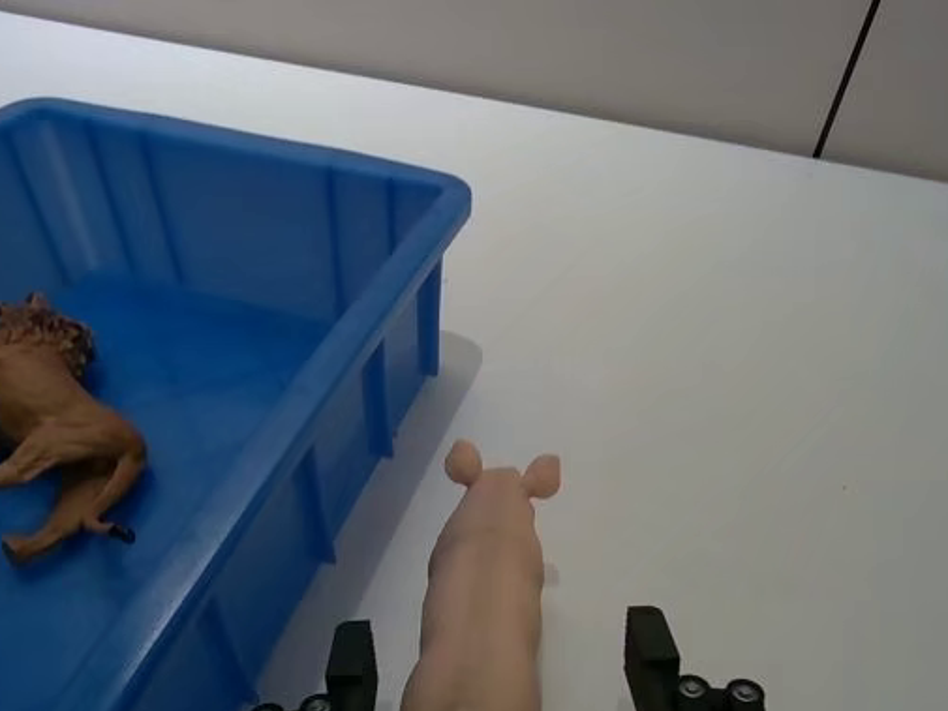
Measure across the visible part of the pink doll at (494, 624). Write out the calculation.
Physical span ≈ 2.7 cm
Edge pixels: (421, 619), (541, 628)
Span in pixels = sqrt((541 - 421)^2 + (628 - 619)^2) = 120 px
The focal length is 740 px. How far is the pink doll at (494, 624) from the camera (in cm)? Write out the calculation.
Distance = focal length * physical span / span in pixels = 740 * 2.7 / 120 = 16.7 cm
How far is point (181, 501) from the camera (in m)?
0.242
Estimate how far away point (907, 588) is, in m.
0.237
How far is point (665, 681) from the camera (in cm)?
15.5
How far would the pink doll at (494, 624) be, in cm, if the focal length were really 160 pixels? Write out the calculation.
Distance = focal length * physical span / span in pixels = 160 * 2.7 / 120 = 3.6 cm
